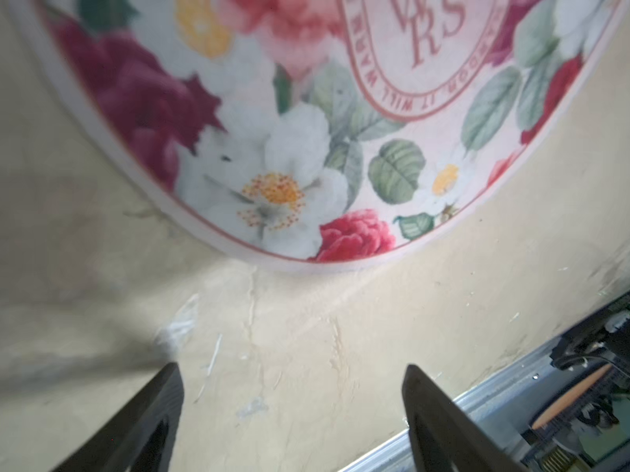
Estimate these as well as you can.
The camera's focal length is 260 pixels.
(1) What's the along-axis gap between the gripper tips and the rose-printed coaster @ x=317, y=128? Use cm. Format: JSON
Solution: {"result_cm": 1.7}
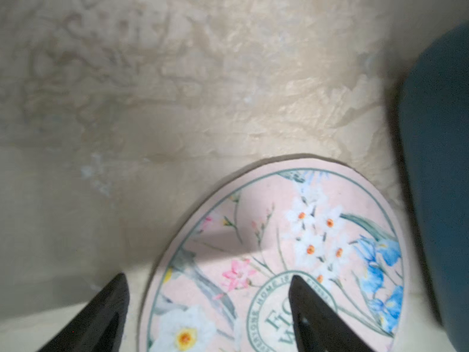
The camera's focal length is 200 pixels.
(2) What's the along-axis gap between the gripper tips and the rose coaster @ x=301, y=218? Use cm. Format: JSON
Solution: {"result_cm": 2.6}
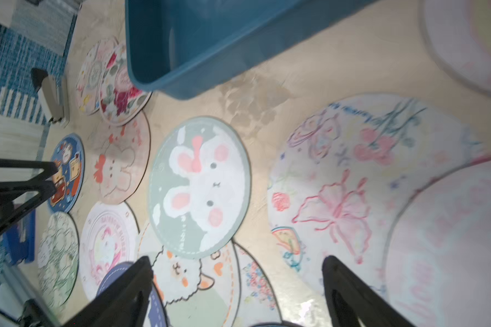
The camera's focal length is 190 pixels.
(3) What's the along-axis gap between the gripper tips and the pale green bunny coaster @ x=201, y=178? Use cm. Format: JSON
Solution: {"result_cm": 16.0}
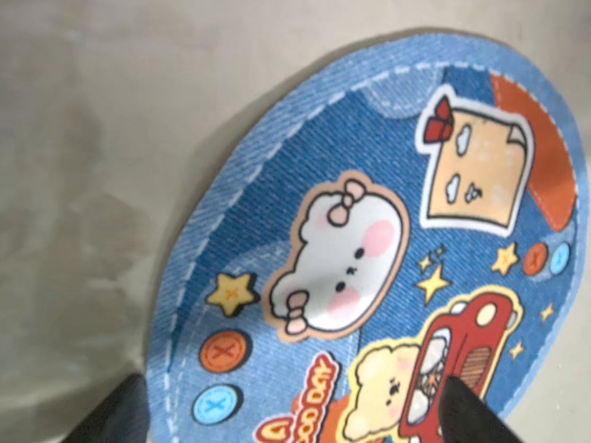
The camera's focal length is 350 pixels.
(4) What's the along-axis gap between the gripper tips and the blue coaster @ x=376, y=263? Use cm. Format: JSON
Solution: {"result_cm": 2.5}
